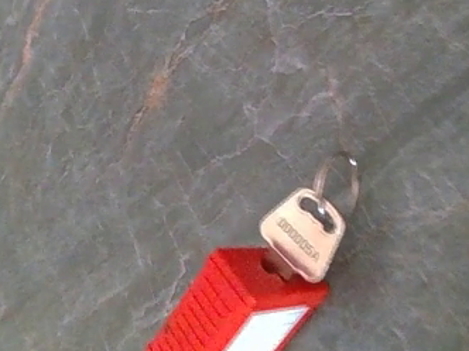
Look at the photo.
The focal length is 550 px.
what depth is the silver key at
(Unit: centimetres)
roughly 15.8 centimeters
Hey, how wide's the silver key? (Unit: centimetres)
roughly 2.2 centimeters
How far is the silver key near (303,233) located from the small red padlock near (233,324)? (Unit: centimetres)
roughly 3.2 centimeters
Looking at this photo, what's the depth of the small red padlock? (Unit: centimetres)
roughly 15.0 centimeters
